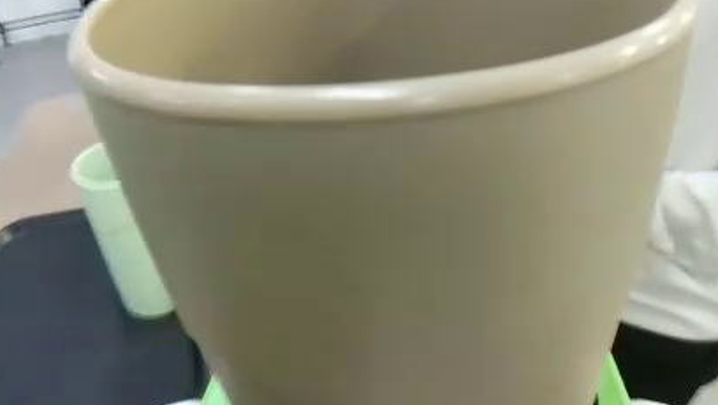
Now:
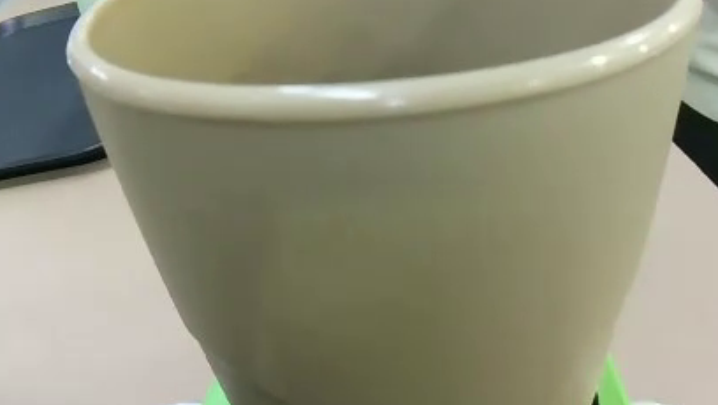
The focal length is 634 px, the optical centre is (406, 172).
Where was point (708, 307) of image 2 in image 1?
out of view
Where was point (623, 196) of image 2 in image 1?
on the gripper
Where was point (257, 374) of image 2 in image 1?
on the gripper
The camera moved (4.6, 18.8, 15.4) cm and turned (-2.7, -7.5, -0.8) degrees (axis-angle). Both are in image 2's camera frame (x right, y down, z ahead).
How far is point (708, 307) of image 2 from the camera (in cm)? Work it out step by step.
Match in image 1: out of view, so can't triangulate
Estimated depth ≈ 23.1 cm
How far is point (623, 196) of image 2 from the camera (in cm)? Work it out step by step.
Match in image 1: it moves with the camera, so can't triangulate
Estimated depth ≈ 6.3 cm
